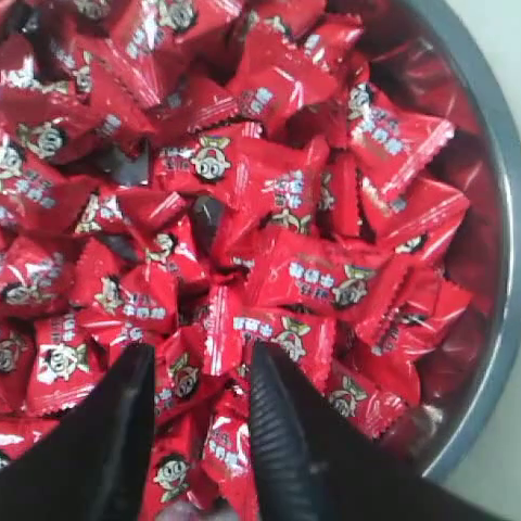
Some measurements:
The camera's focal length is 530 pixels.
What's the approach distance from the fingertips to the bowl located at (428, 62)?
0.062 m
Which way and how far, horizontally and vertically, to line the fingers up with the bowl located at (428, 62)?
Right: 0.066 m, up: 0.065 m
